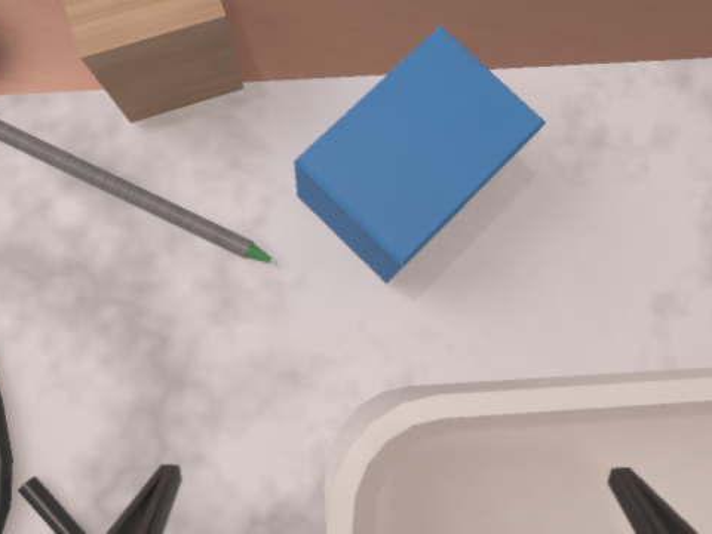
Question: is the cube at [156, 52] further away than 100 millimetres from cam
Write 1 for yes and 0 for no.
Answer: 1

Question: Give me the depth of the pen at [104, 180].
Answer: 187 millimetres.

Question: I'm trying to figure out if the block at [413, 153] or the surface at [272, 279] is closer to the camera. Which?
Answer: The block at [413, 153].

Question: I'd like to know which is nearer the camera: the surface at [365, 129] or the surface at [92, 230].
Answer: The surface at [365, 129].

Question: So how far away from us is the surface at [571, 436] in this picture?
Answer: 190 millimetres.

Question: Checking: how far is the surface at [279, 183] from my camera right now?
Answer: 200 millimetres.

Question: Quick sanity check: the surface at [374, 378] more than 400 millimetres out from the camera? Write 1 for yes and 0 for no.
Answer: 0

